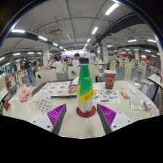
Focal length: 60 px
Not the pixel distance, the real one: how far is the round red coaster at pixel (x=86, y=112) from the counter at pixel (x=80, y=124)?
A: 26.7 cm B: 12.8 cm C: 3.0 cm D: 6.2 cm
D
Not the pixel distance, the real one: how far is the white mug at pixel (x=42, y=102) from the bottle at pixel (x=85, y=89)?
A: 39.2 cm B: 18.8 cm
B
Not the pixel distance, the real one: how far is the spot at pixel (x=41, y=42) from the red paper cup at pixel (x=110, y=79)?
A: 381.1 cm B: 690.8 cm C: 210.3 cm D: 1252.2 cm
B
